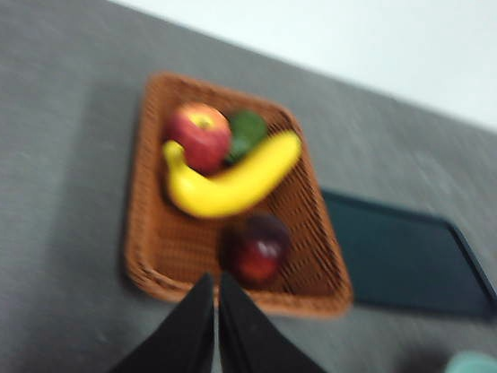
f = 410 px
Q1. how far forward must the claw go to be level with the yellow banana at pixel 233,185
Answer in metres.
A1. ~0.267 metres.

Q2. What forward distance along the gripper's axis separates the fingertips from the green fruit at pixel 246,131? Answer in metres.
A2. ~0.340 metres.

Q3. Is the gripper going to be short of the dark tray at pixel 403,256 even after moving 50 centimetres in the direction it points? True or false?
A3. False.

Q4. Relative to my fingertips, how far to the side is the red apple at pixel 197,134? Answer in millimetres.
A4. 19 millimetres left.

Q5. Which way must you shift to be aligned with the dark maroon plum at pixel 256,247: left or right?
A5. Right.

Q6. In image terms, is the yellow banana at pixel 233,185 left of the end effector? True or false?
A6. False.

